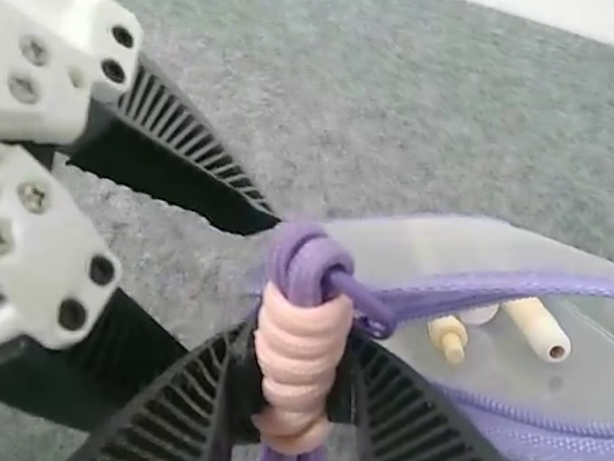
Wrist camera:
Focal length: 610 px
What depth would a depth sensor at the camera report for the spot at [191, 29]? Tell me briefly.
0.476 meters from the camera.
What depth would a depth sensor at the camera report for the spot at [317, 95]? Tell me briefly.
0.426 meters from the camera.
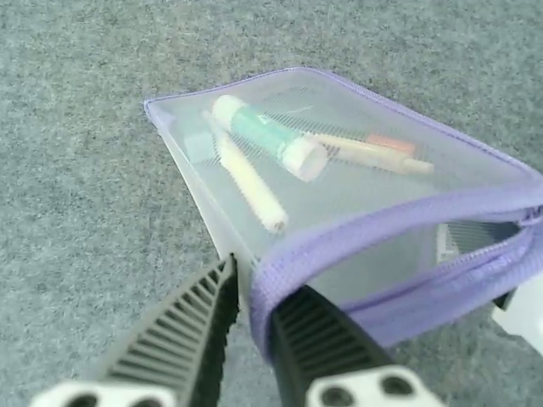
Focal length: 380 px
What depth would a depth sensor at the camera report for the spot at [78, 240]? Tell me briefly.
0.258 meters from the camera.
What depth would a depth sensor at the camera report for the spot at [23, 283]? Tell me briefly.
0.251 meters from the camera.
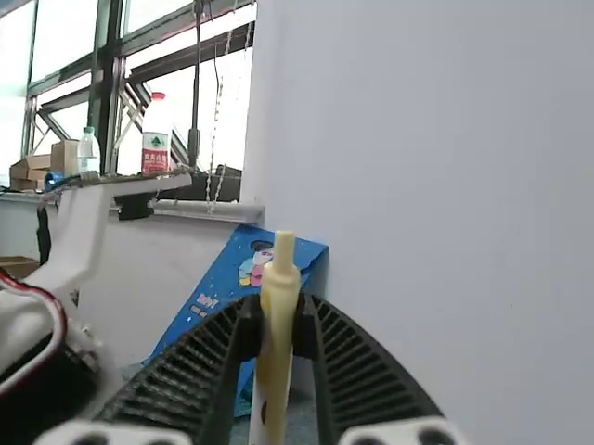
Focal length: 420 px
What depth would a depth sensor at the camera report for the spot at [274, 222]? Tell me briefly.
0.706 meters from the camera.
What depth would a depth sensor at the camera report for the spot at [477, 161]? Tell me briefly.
0.486 meters from the camera.
